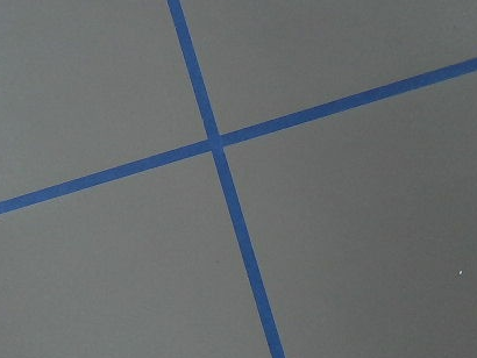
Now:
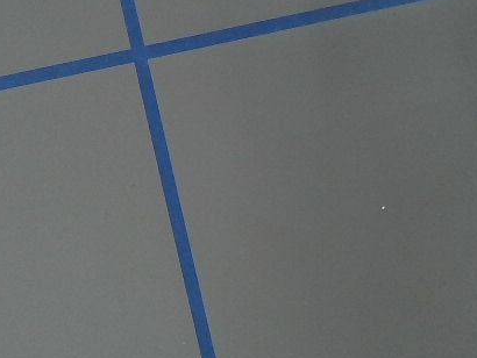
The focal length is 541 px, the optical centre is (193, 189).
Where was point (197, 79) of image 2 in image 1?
[270, 161]
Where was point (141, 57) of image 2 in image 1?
[217, 146]
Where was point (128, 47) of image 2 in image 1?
[205, 137]
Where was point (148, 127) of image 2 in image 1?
[227, 208]
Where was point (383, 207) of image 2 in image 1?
[460, 272]
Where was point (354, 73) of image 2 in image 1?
[422, 144]
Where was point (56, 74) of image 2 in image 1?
[143, 167]
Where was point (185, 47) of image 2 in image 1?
[257, 132]
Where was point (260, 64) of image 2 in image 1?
[328, 143]
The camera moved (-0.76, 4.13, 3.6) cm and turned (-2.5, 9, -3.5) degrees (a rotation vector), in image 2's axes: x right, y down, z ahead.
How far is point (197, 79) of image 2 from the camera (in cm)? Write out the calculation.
Match in image 1: (270, 161)
Lens distortion: small
Corrected for the turn = (270, 161) rotated by (2.5, -9, 3.5) degrees = (187, 140)
Disparity in y = 140 - 79 = 61 px
Pixels from centre = 140 - 189 = -49 px
Depth = (focal length * move down - pixels from centre * move ahead) / disparity = (541 * 4.13 - (-49) * 3.6) / 61 = (2234.33 - (-176.4)) / 61 = 2410.73 / 61 = 39.5 cm
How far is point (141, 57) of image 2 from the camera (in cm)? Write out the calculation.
Match in image 1: (217, 146)
Lens distortion: small
Corrected for the turn = (217, 146) rotated by (2.5, -9, 3.5) degrees = (135, 121)
Disparity in y = 121 - 57 = 64 px
Pixels from centre = 121 - 189 = -68 px
Depth = (focal length * move down - pixels from centre * move ahead) / disparity = (541 * 4.13 - (-68) * 3.6) / 64 = (2234.33 - (-244.8)) / 64 = 2479.13 / 64 = 38.7 cm
